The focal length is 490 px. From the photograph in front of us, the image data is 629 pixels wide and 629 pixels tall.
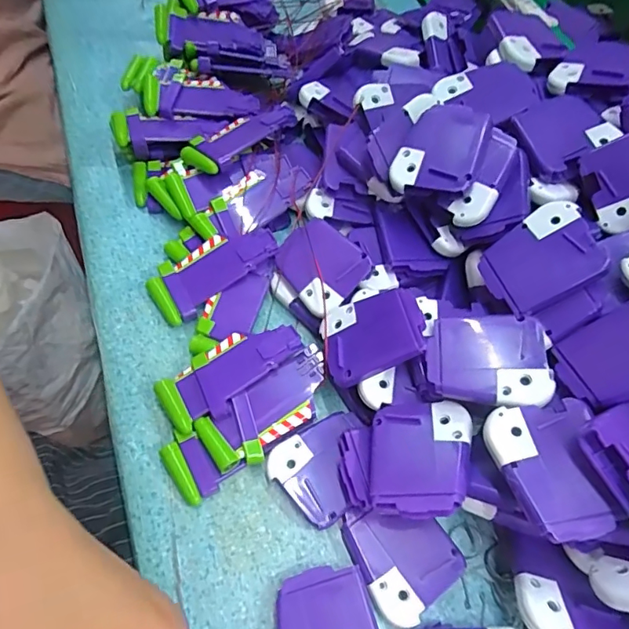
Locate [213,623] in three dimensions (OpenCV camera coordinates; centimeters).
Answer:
(-5.2, 16.0, 25.5)

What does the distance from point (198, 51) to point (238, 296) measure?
220mm

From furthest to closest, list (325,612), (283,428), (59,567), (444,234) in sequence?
(444,234) > (283,428) > (325,612) > (59,567)

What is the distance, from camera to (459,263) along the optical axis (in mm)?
334

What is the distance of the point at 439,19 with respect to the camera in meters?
0.400

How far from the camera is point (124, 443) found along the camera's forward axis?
0.294m

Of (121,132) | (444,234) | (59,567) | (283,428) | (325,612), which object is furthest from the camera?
(121,132)

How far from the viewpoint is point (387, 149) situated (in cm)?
32.2

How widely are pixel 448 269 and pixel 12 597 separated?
0.930 ft

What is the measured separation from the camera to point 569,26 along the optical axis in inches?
19.37

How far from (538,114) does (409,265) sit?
13.2cm

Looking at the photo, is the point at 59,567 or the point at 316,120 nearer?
the point at 59,567

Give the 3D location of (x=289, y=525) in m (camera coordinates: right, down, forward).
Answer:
(-0.014, 0.119, 0.279)

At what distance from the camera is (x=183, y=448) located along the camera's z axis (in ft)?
0.941

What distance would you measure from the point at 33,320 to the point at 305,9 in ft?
1.705

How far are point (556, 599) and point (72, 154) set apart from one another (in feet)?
1.459

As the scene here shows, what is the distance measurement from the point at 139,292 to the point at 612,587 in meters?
0.311

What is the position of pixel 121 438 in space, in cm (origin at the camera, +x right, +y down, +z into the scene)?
(-11.6, 7.4, 29.6)

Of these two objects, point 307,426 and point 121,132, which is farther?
point 121,132

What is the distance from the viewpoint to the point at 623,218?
11.21 inches

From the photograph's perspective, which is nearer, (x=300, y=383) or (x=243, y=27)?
(x=300, y=383)

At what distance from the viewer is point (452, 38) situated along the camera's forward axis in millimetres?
398

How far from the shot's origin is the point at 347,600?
250mm
